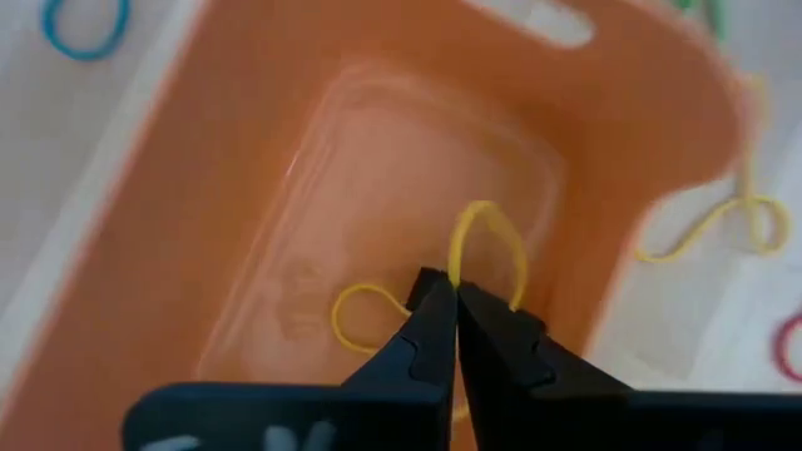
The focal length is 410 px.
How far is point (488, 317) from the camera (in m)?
0.082
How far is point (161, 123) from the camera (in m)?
0.098
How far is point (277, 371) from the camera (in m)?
0.170
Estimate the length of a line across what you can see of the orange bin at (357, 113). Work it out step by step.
Real span ≈ 16.7 cm
Opposite edges: (92, 238), (740, 104)
Span in the image = sqrt((740 - 92)^2 + (238 - 104)^2) = 662 px
